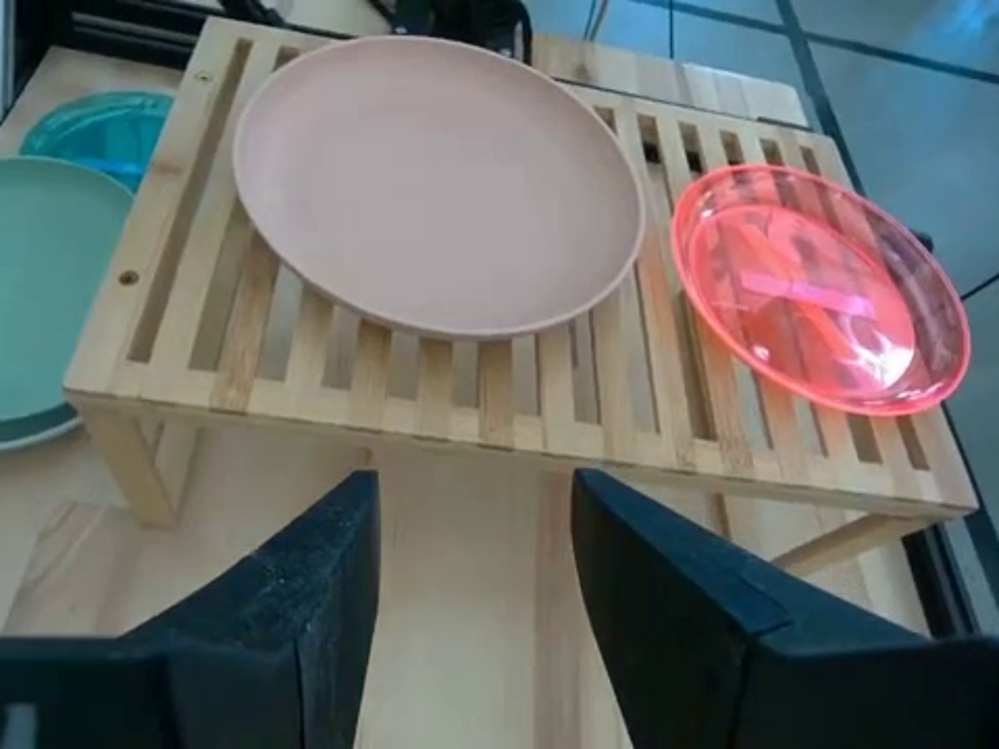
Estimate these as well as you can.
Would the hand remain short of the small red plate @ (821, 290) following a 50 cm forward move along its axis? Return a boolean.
False
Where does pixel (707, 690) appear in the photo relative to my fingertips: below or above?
Below.
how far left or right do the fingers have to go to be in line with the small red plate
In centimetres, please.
Right: 19.5 cm.
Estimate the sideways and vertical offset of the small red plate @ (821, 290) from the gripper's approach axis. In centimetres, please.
Right: 19.5 cm; down: 2.2 cm.
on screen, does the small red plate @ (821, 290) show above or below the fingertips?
Above.
